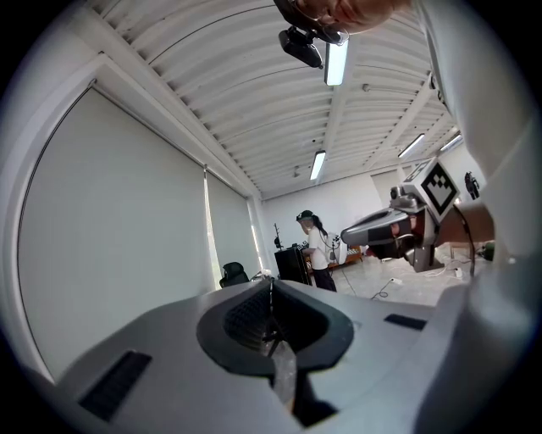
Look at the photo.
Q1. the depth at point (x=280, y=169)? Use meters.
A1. 3.23

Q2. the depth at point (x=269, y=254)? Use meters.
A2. 3.54

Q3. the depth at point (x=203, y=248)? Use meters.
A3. 1.45

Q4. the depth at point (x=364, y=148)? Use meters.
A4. 2.81

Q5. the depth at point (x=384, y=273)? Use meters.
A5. 2.10

